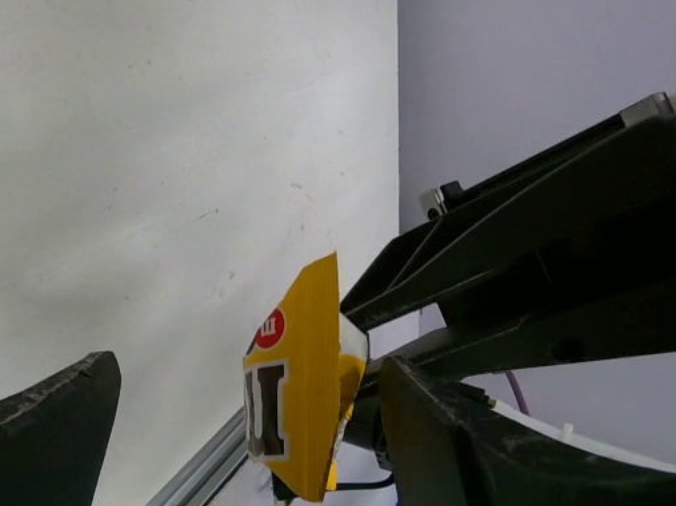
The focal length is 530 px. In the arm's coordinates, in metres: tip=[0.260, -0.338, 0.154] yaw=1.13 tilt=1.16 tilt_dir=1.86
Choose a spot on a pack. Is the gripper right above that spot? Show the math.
Pack: pixel (299, 377)
Where the gripper would land: (245, 366)
Offset right in the picture ≈ 0.004 m
Offset up in the picture ≈ -0.001 m
Picture right, in the arm's axes = (cos(yaw), sin(yaw)) = (cos(1.13), sin(1.13)) = (0.427, 0.904)
Picture up, in the arm's axes = (-sin(yaw), cos(yaw)) = (-0.904, 0.427)
Move = offset right × picture right + offset up × picture up = 0.004 × (0.427, 0.904) + (-0.001) × (-0.904, 0.427) = (0.003, 0.003) m
Goal = tip + move = (0.260, -0.338) + (0.003, 0.003) = (0.263, -0.335) m
Distance to move = √(0.003² + 0.003²) = 0.004 m
Lined up (within 0.02 m)? 0.004 < 0.02, so yes
